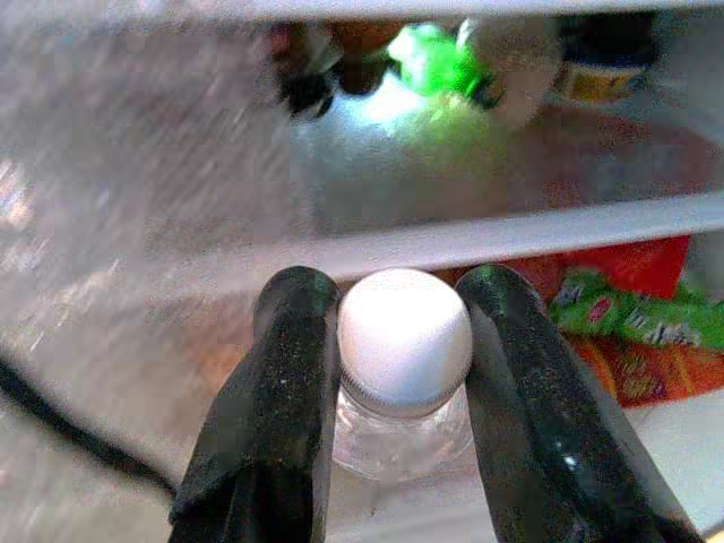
farther from camera (the spot at pixel (x=492, y=45) vs the spot at pixel (x=348, y=337)) = the spot at pixel (x=492, y=45)
the spot at pixel (x=514, y=52) compared to the spot at pixel (x=108, y=384), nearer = the spot at pixel (x=108, y=384)
depth to the spot at pixel (x=284, y=289) = 8.9 cm
nearer item, the spot at pixel (x=671, y=265) vs the spot at pixel (x=652, y=350) = the spot at pixel (x=671, y=265)
the spot at pixel (x=514, y=52) ↔ the spot at pixel (x=108, y=384) distance = 43.9 cm
the spot at pixel (x=671, y=265) / the spot at pixel (x=652, y=350) distance = 10.5 cm
